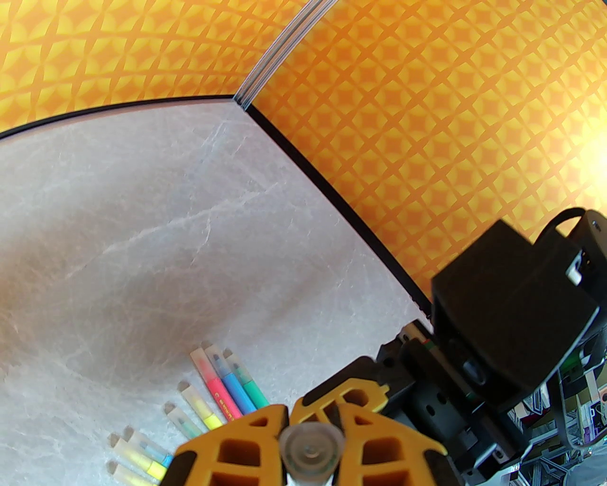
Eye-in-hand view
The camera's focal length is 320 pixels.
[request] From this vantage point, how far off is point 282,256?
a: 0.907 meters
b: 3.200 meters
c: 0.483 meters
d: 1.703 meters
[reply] c: 0.483 meters
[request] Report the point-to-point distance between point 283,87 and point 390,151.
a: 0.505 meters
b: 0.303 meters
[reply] b: 0.303 meters
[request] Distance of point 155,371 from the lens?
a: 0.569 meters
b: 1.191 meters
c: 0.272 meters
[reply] c: 0.272 meters
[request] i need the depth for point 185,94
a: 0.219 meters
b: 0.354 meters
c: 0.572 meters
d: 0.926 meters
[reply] c: 0.572 meters
